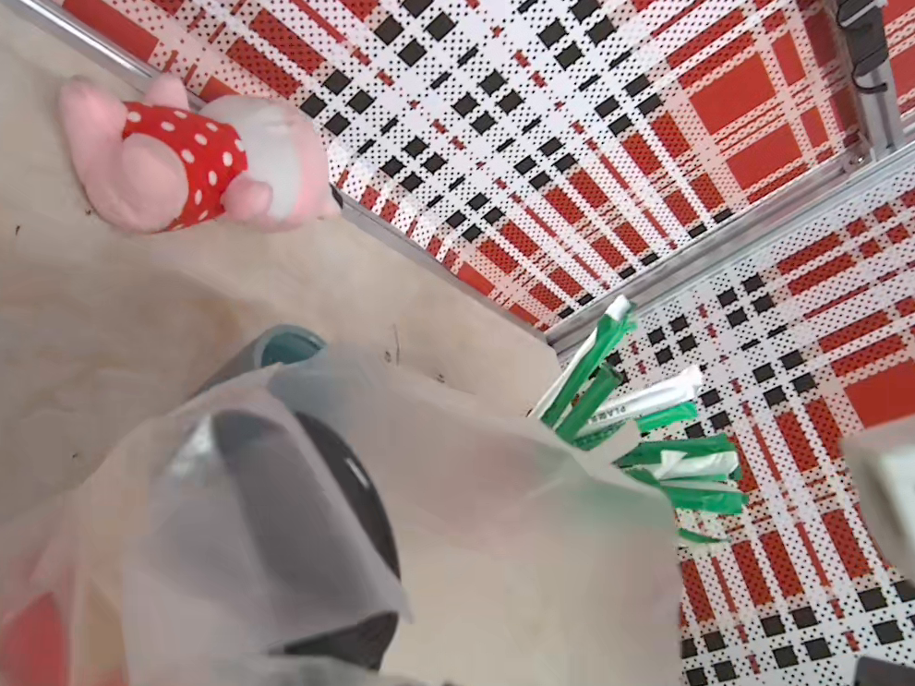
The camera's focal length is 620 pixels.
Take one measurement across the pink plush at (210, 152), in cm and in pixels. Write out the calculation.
Actual size: about 16.2 cm
Opposite edges: (71, 155), (324, 150)
Apparent size = sqrt((324 - 71)^2 + (155 - 150)^2) = 253 px
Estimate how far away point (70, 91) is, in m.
0.354
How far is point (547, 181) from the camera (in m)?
0.714
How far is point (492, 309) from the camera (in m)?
0.851
